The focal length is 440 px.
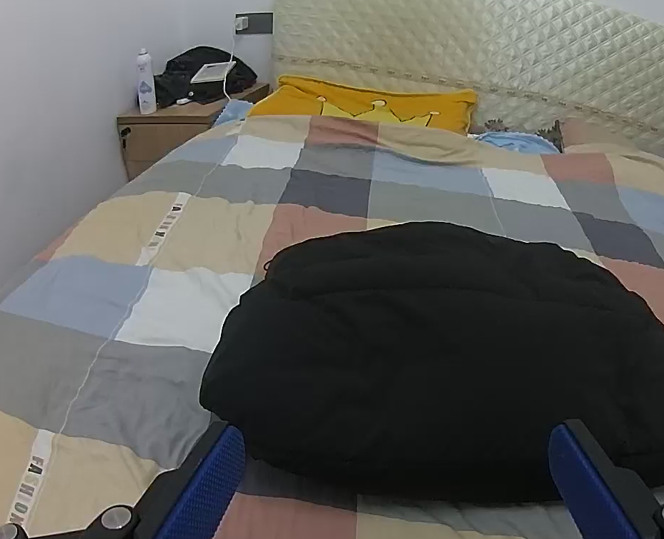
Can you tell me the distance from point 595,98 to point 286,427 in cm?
134.2

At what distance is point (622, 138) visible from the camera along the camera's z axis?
1112mm

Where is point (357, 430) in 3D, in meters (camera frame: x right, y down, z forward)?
(0.018, 0.128, 0.333)

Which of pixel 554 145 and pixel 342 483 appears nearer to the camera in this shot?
pixel 342 483

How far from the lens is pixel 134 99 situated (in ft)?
4.627

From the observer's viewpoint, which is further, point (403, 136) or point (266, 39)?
point (266, 39)

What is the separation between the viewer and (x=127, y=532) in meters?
0.068

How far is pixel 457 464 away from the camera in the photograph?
0.323m

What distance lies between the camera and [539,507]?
35.0cm

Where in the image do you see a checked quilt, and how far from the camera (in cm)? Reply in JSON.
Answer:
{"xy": [48, 320], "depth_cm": 56.9}

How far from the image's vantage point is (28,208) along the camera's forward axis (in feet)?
3.520

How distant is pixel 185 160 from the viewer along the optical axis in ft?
3.342

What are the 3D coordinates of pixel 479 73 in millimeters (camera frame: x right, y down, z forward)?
(437, -627, 1231)

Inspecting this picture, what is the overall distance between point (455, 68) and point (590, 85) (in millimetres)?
433

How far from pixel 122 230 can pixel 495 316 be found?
0.687 meters

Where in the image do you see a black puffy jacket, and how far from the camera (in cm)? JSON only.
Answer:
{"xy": [448, 356], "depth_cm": 35.1}

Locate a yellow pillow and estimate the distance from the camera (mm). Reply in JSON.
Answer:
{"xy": [362, 103], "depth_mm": 1205}

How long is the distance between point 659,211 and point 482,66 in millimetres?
694

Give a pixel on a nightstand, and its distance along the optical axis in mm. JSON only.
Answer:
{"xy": [169, 128], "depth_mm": 1321}

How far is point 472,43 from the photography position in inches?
46.96

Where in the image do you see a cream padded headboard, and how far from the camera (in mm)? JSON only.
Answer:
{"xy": [512, 49], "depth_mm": 1160}

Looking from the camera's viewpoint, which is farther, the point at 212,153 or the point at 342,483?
the point at 212,153
